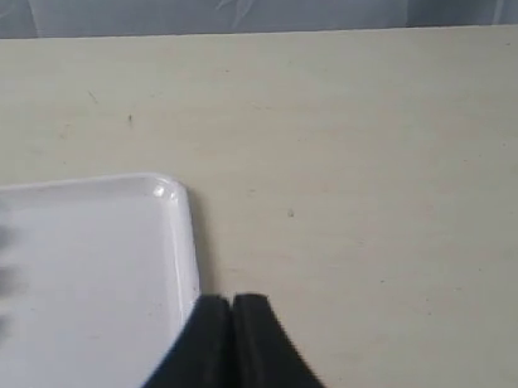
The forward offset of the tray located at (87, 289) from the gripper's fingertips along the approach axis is 211 millimetres.
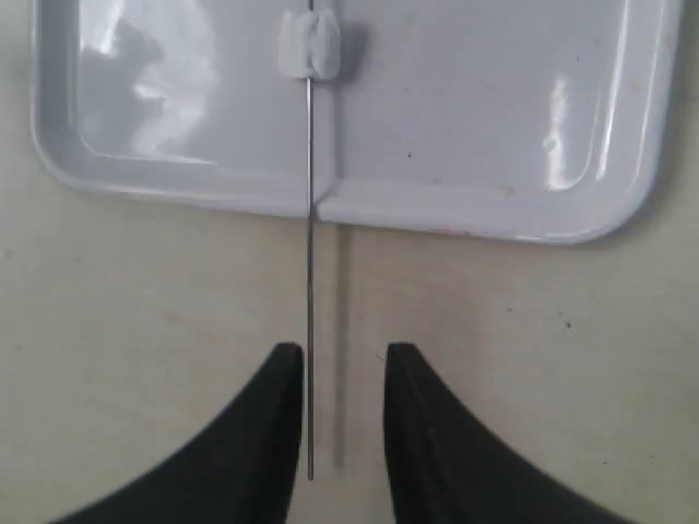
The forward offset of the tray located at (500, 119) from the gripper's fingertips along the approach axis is 108 millimetres.
